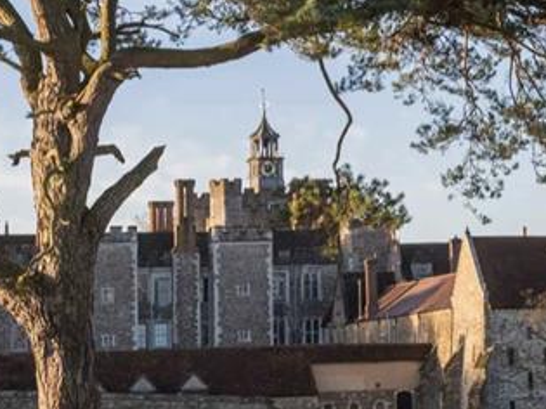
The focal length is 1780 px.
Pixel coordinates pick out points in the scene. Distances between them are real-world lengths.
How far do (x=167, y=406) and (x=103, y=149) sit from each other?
34519mm

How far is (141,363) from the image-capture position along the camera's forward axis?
66.7m

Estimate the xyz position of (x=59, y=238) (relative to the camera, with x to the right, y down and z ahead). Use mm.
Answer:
(-2908, 460, 24305)

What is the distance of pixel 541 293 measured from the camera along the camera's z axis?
65.0 m

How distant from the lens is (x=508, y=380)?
64456 mm

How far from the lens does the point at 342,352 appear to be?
68312 mm

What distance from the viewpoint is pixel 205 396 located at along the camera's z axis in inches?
2347

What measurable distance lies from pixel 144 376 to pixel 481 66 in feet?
142

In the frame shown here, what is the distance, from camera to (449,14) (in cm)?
2335

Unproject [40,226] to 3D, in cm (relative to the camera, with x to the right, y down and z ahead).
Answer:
(-321, 30, 2464)

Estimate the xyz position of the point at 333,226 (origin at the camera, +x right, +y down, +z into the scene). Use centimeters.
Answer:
(83, 29, 2435)

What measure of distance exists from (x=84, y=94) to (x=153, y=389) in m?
42.8

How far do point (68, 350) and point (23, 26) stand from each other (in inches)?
176

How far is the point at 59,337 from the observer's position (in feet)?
79.8

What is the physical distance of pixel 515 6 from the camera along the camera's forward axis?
22716mm

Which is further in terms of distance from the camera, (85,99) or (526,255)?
(526,255)

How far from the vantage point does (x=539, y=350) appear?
6492cm

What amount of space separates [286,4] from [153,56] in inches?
173

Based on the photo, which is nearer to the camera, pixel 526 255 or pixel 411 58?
pixel 411 58

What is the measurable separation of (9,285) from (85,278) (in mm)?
1049
